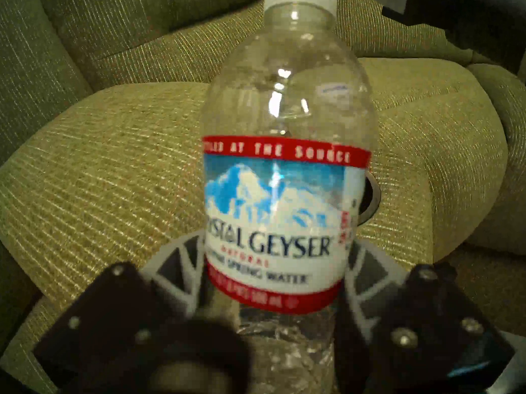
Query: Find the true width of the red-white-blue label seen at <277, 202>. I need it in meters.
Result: about 0.050 metres
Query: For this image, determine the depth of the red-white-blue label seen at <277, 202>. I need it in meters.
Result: about 0.071 metres
